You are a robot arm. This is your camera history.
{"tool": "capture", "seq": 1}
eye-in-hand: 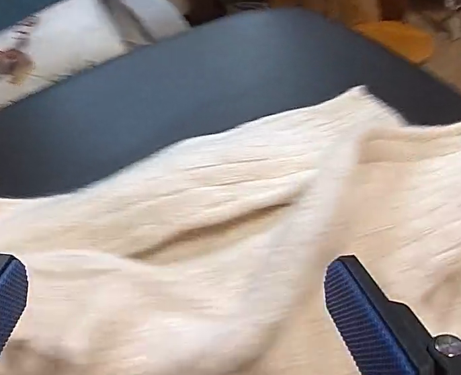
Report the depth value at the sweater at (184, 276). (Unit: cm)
Depth: 22.8 centimetres.

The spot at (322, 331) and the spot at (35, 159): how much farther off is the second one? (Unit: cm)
Estimated 18.3 centimetres.

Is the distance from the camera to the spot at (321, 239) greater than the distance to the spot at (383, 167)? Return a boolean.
False

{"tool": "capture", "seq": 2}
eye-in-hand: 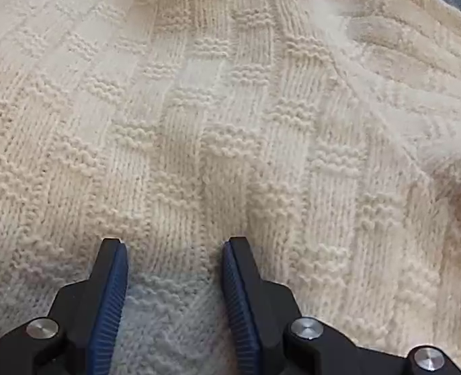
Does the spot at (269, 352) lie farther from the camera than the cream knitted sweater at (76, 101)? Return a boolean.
False

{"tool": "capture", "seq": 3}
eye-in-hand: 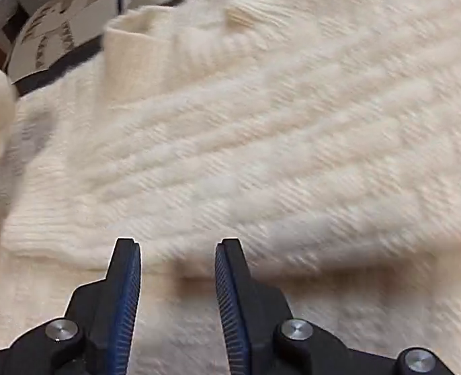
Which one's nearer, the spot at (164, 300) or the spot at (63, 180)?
the spot at (164, 300)

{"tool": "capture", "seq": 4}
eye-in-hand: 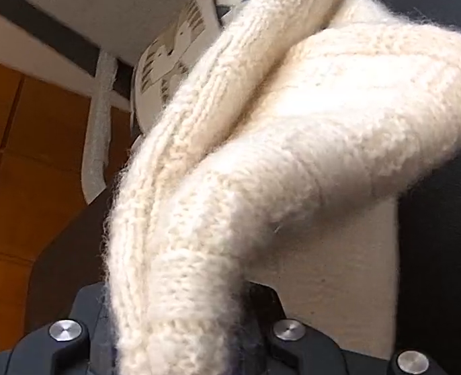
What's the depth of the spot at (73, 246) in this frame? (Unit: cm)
The camera is 83.2 centimetres from the spot at (73, 246).

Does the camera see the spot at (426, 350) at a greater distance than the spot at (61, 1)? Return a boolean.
False

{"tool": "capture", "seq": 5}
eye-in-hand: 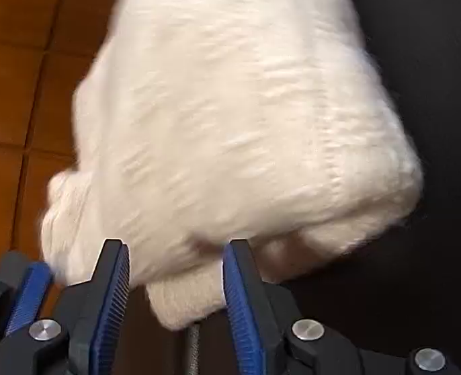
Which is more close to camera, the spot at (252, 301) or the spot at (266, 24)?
Pretty sure it's the spot at (252, 301).

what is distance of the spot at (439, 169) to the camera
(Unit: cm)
Depth: 12.3 centimetres.

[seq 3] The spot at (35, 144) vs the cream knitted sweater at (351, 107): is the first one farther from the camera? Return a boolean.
True

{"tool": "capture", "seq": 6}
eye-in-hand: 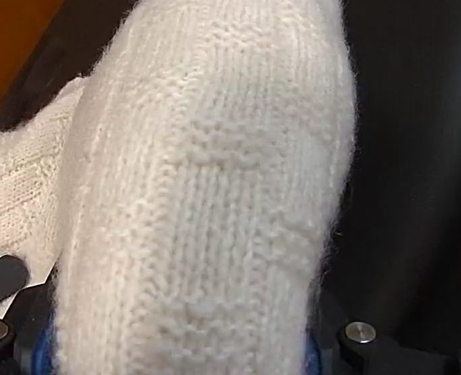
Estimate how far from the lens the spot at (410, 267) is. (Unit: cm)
17.9 centimetres or so.

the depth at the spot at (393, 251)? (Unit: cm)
Maybe 18.7 centimetres.

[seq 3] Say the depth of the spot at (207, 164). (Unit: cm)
About 20.0 centimetres from the camera.

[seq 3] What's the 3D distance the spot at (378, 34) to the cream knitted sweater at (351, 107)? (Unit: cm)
Roughly 4.7 centimetres in a straight line.

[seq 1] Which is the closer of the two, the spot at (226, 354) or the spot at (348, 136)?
Going with the spot at (226, 354).

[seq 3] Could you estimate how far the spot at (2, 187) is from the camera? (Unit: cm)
The camera is 29.4 centimetres from the spot at (2, 187).

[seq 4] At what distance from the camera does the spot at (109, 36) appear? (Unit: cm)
Depth: 105.3 centimetres.

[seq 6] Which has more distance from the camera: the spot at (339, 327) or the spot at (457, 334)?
My answer is the spot at (457, 334).

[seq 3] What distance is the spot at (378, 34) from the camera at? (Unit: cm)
Approximately 18.9 centimetres.

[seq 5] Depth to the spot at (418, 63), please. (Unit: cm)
About 13.3 centimetres.

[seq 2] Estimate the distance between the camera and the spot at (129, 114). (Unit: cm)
About 13.9 centimetres.

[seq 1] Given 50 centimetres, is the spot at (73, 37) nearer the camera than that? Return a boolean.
False

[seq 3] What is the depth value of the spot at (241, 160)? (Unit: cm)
Looks like 19.1 centimetres.

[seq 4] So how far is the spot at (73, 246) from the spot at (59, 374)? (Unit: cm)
About 82.5 centimetres.

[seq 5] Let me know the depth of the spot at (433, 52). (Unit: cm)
The spot at (433, 52) sits about 12.7 centimetres away.

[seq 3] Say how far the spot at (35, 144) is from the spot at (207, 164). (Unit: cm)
Close to 17.9 centimetres.

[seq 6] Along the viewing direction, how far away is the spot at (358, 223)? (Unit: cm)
The spot at (358, 223) sits about 20.4 centimetres away.

